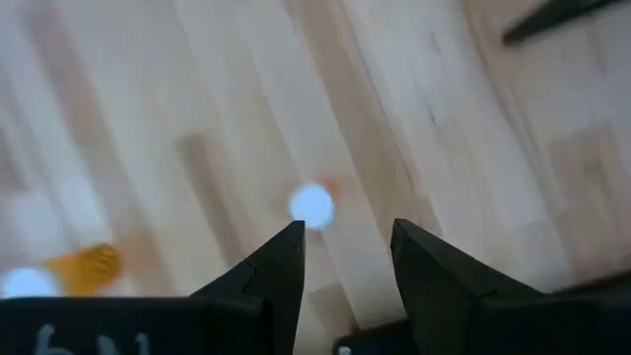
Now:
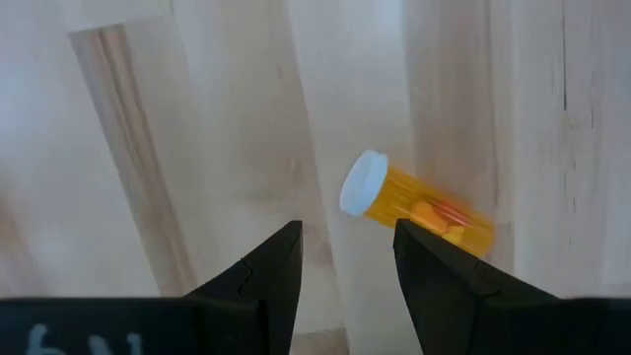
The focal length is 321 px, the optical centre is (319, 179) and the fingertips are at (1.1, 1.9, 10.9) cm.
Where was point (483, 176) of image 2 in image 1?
[398, 174]
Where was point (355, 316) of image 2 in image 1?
[349, 274]
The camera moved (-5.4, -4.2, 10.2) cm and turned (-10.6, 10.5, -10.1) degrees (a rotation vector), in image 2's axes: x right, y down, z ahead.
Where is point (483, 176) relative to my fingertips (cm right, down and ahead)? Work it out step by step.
Match in image 1: (398, 174)
Lens distortion: small
With the camera's turn undone = (398, 174) rotated by (10.6, -10.5, 10.1) degrees = (343, 124)
Disparity in x = 343 - 483 = -140 px
Pixels from centre = 343 - 319 = 24 px
Depth = (focal length * move right - pixels from centre * move ahead) / disparity = (321 * (-5.4) - 24 * 10.2) / (-140) = (-1733.4 - 244.8) / (-140) = -1978.2 / (-140) = 14.1 cm
Right of the camera = (x - centre x) * depth / focal length = (483 - 319) * 14.1 / 321 = 7.2 cm
Down from the camera = (y - centre y) * depth / focal length = (176 - 179) * 14.1 / 321 = -0.1 cm
Offset = (right, down, depth) - fingertips = (7.2, -0.1, 14.1) - (1.1, 1.9, 10.9) = (6.1, -2.0, 3.2) cm
Between the fingers? no
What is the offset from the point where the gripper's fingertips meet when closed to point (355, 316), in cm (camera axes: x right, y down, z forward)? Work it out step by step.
Match in image 1: (349, 274)
Lens distortion: small
With the camera's turn undone = (349, 274) rotated by (10.6, -10.5, 10.1) degrees = (279, 211)
Disparity in y = 211 - 316 = -105 px
Pixels from centre = 211 - 179 = 32 px
Depth = (focal length * move down - pixels from centre * move ahead) / disparity = (321 * (-4.2) - 32 * 10.2) / (-105) = (-1348.2 - 326.4) / (-105) = -1674.6 / (-105) = 15.9 cm
Right of the camera = (x - centre x) * depth / focal length = (355 - 319) * 15.9 / 321 = 1.8 cm
Down from the camera = (y - centre y) * depth / focal length = (316 - 179) * 15.9 / 321 = 6.8 cm
Offset = (right, down, depth) - fingertips = (1.8, 6.8, 15.9) - (1.1, 1.9, 10.9) = (0.7, 4.9, 5.0) cm
Between the fingers? no
